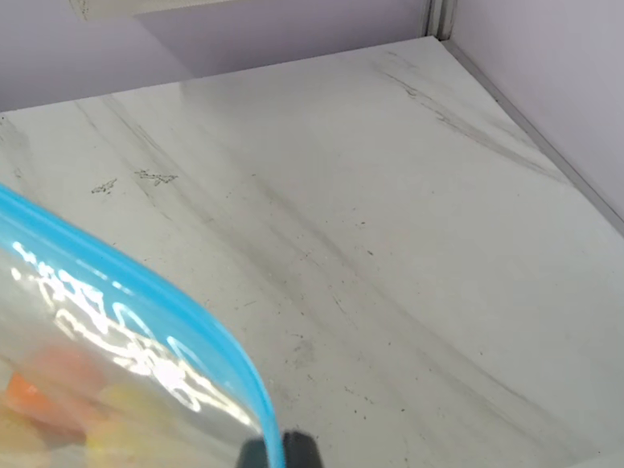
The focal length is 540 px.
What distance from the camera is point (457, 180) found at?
57.1cm

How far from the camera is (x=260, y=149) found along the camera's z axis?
1.984 feet

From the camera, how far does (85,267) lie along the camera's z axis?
0.105m

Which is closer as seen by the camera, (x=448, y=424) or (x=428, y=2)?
(x=448, y=424)

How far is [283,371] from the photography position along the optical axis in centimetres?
43.2

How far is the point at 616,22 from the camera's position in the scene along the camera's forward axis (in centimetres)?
51.0

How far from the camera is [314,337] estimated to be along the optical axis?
1.482ft

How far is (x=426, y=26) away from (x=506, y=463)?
0.586 metres

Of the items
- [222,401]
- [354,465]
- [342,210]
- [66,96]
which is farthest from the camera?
[66,96]

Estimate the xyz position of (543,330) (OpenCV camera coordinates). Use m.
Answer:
(0.181, 0.067, 0.460)

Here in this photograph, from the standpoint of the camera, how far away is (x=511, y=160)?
0.591 meters

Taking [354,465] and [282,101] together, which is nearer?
[354,465]

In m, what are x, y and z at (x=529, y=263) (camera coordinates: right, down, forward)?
(0.189, 0.020, 0.502)

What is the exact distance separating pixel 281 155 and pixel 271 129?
4.9cm

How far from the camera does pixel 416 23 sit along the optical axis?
0.783m

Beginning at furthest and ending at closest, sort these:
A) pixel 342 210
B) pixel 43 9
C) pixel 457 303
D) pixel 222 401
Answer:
pixel 43 9
pixel 342 210
pixel 457 303
pixel 222 401

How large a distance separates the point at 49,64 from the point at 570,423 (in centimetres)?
66.9

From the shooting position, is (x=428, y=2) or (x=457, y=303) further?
(x=428, y=2)

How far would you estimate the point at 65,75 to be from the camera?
68.4 cm

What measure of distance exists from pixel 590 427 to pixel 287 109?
16.63 inches

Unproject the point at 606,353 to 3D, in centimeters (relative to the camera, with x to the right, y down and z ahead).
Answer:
(22.2, 8.1, 44.8)

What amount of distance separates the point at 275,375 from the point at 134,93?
418 mm
